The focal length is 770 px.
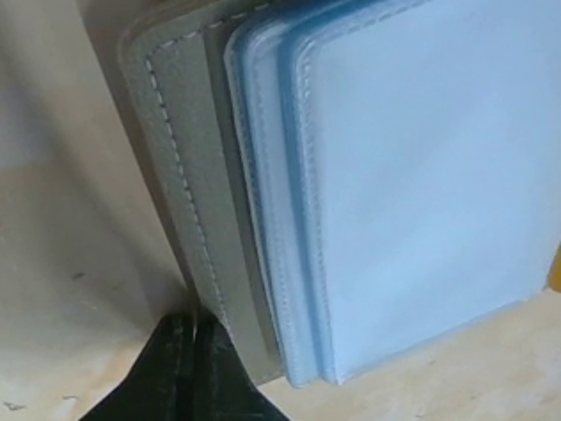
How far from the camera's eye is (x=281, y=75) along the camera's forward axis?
95 mm

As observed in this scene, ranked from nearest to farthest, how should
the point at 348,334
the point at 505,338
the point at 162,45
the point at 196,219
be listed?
the point at 162,45 → the point at 196,219 → the point at 348,334 → the point at 505,338

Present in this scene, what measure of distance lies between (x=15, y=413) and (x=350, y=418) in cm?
9.7

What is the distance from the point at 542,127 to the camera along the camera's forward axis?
0.122m

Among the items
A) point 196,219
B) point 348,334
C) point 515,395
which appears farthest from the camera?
point 515,395

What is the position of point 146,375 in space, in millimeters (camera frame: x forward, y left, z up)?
(107, 19, -23)

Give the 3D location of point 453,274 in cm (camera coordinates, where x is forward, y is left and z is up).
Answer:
(14.4, -3.1, -1.2)

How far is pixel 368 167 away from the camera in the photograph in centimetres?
11.3

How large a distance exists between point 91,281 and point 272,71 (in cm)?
5.4

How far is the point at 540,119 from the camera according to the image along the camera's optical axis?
120 mm

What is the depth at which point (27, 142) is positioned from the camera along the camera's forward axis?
0.101 metres

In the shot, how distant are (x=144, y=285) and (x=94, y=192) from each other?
0.087 ft

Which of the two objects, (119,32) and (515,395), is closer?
(119,32)

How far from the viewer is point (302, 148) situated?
0.104 meters

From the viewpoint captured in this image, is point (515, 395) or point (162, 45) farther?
point (515, 395)

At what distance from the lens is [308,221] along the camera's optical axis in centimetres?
11.6

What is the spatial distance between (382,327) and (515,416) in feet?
0.433

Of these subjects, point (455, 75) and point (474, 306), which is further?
point (474, 306)

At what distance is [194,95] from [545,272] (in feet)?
0.294

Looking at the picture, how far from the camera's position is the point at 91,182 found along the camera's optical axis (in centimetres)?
11.1

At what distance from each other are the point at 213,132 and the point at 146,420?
0.130ft

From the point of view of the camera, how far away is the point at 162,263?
0.131 metres

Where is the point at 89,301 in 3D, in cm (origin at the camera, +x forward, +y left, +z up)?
(13.1, 3.4, -1.6)
